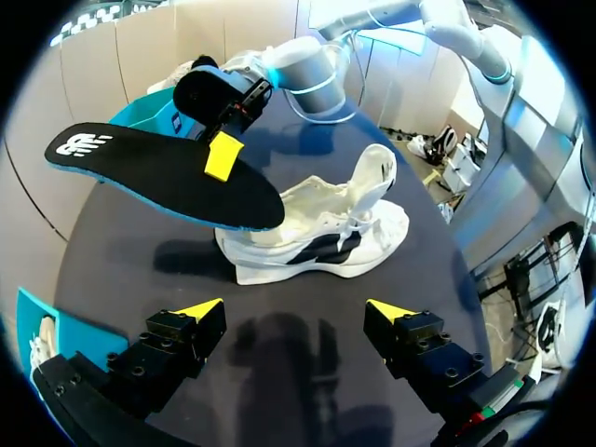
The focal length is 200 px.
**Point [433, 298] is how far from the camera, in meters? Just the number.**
0.260

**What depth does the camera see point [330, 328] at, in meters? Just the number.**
0.236

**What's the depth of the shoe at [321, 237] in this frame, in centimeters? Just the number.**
21.4

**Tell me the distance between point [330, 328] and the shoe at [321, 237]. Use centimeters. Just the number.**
12.6

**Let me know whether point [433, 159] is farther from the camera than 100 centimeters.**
Yes.

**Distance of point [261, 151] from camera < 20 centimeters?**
No.

